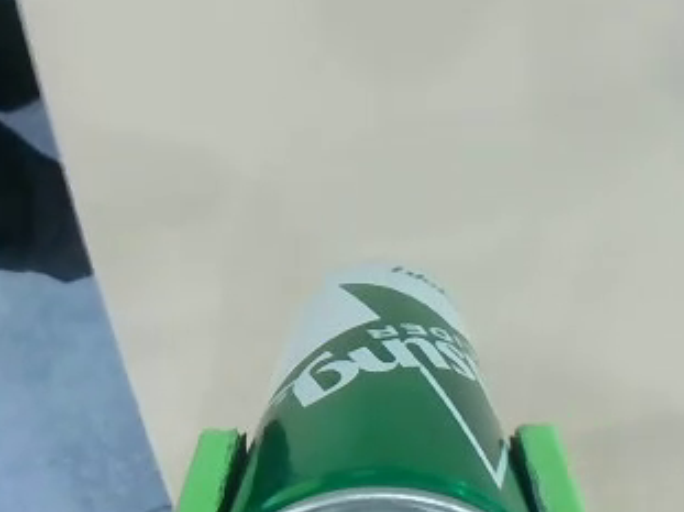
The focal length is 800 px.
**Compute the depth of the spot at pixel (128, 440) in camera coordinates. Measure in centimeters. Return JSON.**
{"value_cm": 151.5}

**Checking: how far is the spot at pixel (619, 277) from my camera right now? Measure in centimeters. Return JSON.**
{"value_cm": 45.5}

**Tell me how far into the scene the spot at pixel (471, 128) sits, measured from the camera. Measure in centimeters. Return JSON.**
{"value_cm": 44.3}

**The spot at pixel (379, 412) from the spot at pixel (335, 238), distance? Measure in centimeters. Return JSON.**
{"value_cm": 34.7}

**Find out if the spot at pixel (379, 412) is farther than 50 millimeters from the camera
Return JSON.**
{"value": true}

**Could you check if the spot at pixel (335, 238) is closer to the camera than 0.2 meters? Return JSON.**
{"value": false}

